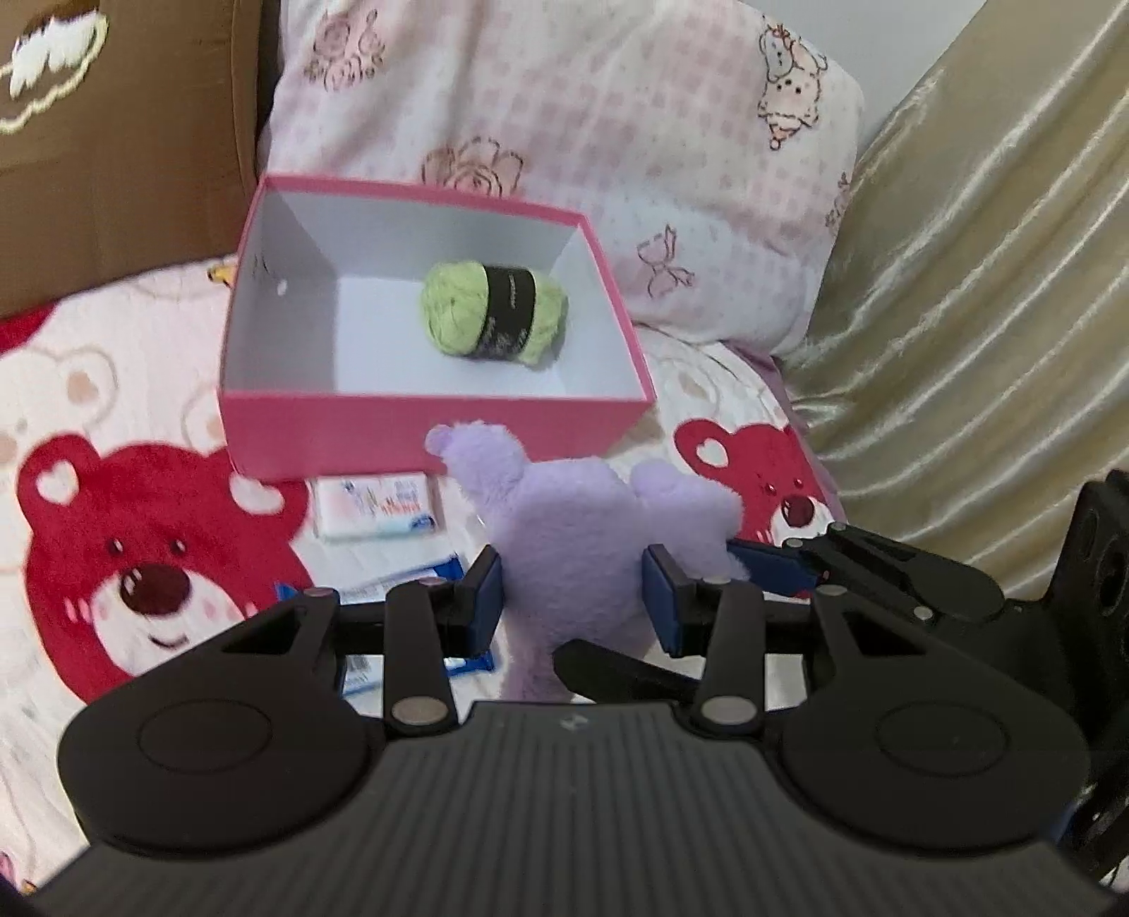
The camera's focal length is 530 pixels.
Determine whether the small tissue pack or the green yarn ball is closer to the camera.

The small tissue pack.

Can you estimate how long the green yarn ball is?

About 0.124 metres.

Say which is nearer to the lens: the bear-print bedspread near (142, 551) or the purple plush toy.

The purple plush toy.

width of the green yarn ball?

About 0.080 metres.

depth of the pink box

About 0.302 metres.

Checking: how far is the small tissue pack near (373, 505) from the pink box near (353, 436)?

About 0.060 metres.

